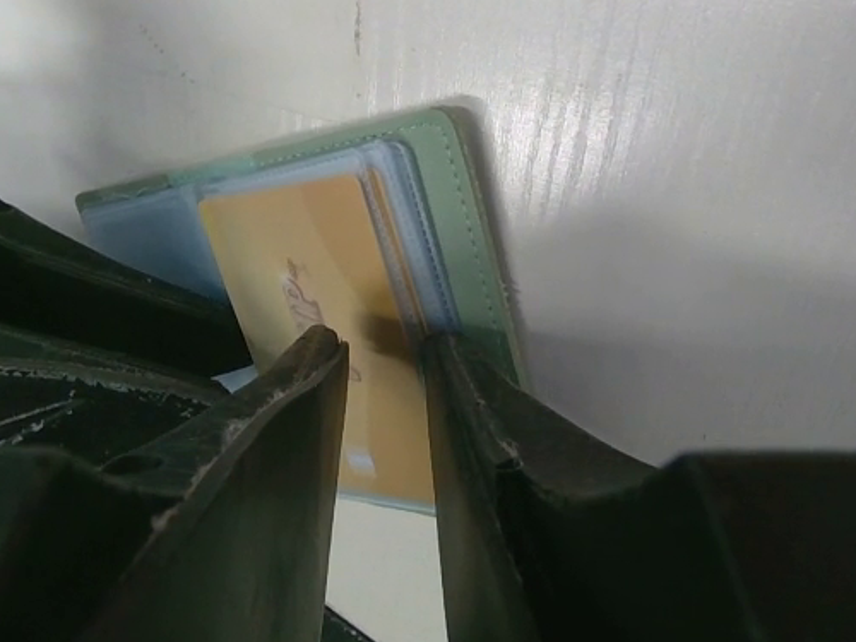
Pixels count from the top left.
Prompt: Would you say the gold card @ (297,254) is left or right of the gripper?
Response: left

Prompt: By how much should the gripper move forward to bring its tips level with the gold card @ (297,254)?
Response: 1.0 inches

